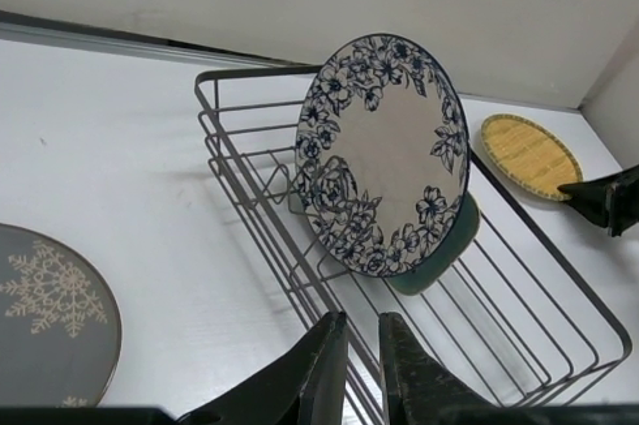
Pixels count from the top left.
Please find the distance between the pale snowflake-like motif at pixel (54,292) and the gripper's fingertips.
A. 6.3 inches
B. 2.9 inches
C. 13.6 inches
C
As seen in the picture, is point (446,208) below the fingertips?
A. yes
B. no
B
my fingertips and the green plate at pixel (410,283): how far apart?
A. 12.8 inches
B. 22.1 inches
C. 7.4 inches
A
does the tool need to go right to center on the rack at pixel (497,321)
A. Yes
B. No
A
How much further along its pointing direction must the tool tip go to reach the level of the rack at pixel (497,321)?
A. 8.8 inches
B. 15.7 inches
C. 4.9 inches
A
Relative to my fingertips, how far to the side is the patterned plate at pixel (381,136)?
0.3 inches right
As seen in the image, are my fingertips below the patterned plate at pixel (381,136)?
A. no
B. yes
B
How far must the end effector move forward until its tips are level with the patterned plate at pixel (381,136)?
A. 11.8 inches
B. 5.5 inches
A
